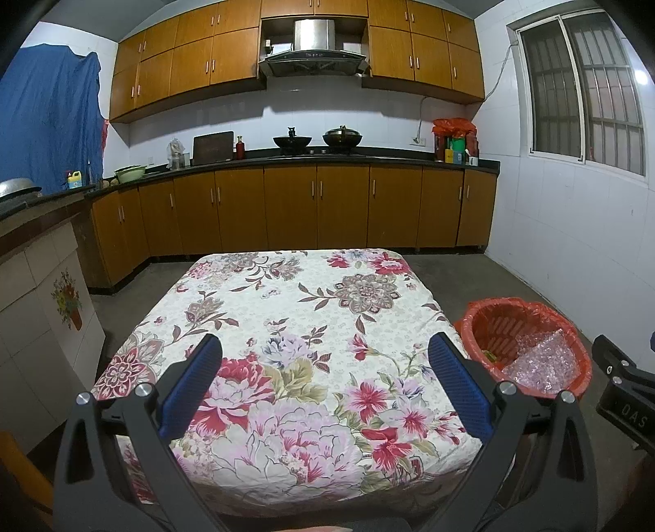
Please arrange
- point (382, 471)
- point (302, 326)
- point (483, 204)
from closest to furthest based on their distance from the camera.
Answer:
point (382, 471) → point (302, 326) → point (483, 204)

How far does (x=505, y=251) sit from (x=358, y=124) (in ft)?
5.644

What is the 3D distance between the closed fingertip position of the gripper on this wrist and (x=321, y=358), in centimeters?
21.1

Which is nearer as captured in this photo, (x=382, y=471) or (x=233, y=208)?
(x=382, y=471)

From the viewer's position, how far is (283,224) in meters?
1.836

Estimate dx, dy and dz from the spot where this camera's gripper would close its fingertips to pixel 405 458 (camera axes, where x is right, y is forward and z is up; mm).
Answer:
(77, 51, -151)

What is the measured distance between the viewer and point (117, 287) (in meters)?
1.428

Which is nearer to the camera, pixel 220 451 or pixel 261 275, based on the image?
pixel 220 451

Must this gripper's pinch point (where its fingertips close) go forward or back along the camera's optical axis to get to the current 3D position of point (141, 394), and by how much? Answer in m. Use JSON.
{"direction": "back", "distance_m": 0.074}

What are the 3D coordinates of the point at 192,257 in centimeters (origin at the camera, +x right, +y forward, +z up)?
(-114.7, 194.1, 8.1)

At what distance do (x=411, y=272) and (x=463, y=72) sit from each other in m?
2.239

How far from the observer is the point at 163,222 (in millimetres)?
1753

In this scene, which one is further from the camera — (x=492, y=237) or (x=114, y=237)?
(x=492, y=237)

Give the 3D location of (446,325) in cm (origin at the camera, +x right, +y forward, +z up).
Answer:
(19.7, 37.0, -9.6)

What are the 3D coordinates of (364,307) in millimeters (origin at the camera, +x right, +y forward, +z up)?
(67, 436, -71)

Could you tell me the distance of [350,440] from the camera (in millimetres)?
208

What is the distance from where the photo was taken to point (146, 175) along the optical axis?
1.752 meters

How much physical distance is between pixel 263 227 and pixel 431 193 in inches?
51.86

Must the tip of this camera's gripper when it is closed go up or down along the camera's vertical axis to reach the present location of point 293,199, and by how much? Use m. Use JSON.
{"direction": "up", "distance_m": 0.520}

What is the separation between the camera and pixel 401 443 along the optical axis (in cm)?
19.9

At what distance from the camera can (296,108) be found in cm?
195.2

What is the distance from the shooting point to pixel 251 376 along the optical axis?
0.288 meters

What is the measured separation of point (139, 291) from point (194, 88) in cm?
168.7

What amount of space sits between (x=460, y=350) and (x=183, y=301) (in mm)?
503

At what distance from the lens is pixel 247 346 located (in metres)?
0.341

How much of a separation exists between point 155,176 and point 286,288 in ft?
6.121

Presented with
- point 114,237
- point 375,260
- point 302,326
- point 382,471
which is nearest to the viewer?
point 382,471
